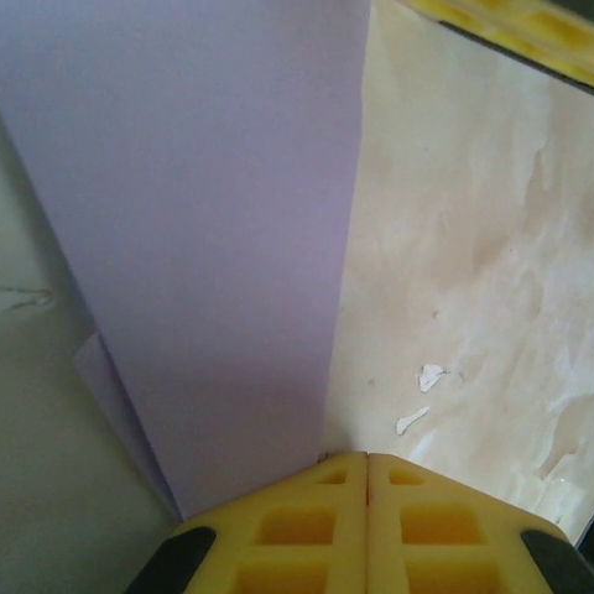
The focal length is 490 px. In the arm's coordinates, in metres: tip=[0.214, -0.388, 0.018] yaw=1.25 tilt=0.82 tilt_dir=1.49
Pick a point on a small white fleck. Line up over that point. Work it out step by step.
Small white fleck: at (405, 421)
Spot straight below the gripper: (354, 471)
Gap right in the image ≈ 0.015 m
Gap up in the image ≈ 0.006 m
Image right, in the arm's axes = (cos(yaw), sin(yaw)) = (cos(1.25), sin(1.25)) = (0.315, 0.949)
Image up, in the arm's axes = (-sin(yaw), cos(yaw)) = (-0.949, 0.315)
Move = gap right × image right + gap up × image up = 0.015 × (0.315, 0.949) + 0.006 × (-0.949, 0.315) = (-0.001, 0.016) m
Target = tip + move = (0.214, -0.388) + (-0.001, 0.016) = (0.213, -0.372) m
Distance to move = √((-0.001)² + 0.016²) = 0.016 m
Lined up to begin with (within 0.02 m)? 0.016 < 0.02, so yes
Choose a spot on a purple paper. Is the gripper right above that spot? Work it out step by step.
Purple paper: at (186, 133)
Spot straight below the gripper: (354, 471)
Gap right in the image ≈ -0.029 m
Gap up in the image ≈ 0.062 m
Image right, in the arm's axes = (cos(yaw), sin(yaw)) = (cos(1.25), sin(1.25)) = (0.315, 0.949)
Image up, in the arm's axes = (-sin(yaw), cos(yaw)) = (-0.949, 0.315)
Move = gap right × image right + gap up × image up = -0.029 × (0.315, 0.949) + 0.062 × (-0.949, 0.315) = (-0.068, -0.008) m
Target = tip + move = (0.214, -0.388) + (-0.068, -0.008) = (0.146, -0.396) m
Distance to move = √((-0.068)² + (-0.008)²) = 0.068 m
Lined up (within 0.02 m)? 0.068 ≥ 0.02, so no
